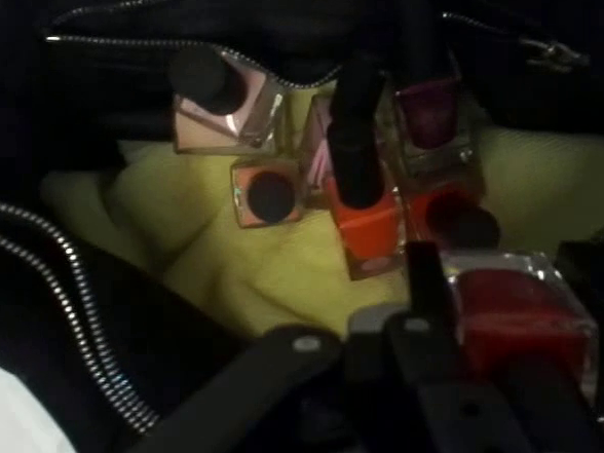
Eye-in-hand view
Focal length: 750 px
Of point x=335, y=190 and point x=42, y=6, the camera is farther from point x=335, y=190.
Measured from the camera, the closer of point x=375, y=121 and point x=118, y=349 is point x=118, y=349.
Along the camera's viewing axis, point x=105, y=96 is 11.7 inches out.
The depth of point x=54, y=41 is 10.5 inches.
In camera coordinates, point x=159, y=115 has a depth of 12.2 inches.
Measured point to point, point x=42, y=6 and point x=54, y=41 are 0.6 inches apart.
